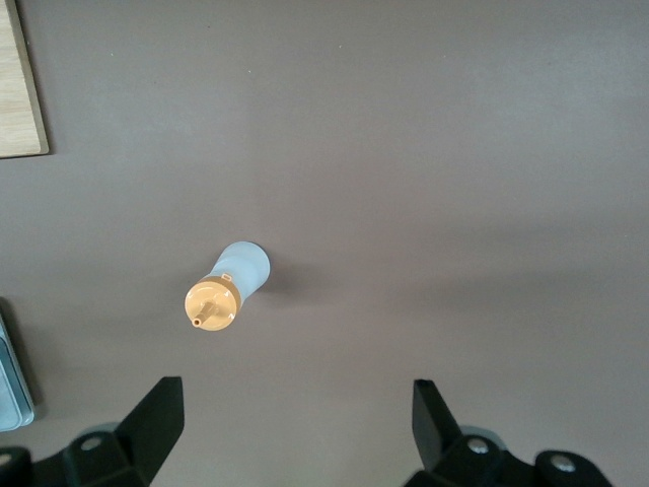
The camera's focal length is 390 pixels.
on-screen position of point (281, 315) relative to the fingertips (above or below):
above
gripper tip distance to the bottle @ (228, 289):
9.8 inches
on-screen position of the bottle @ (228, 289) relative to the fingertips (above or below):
above
